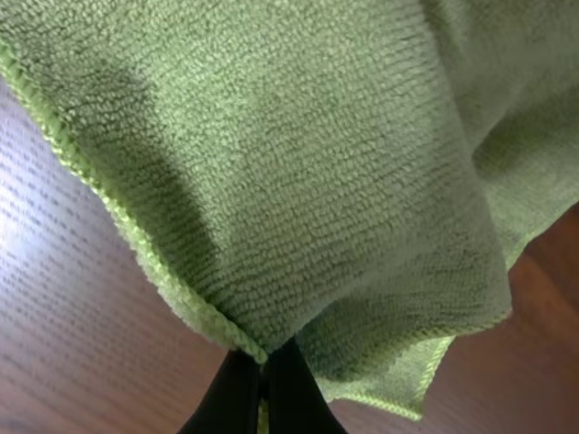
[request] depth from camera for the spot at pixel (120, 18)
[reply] approximately 12 cm
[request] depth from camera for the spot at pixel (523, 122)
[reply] approximately 17 cm
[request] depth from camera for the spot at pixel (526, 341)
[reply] approximately 21 cm
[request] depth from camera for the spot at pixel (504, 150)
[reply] approximately 17 cm
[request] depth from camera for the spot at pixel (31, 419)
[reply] approximately 18 cm
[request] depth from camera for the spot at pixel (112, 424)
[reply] approximately 19 cm
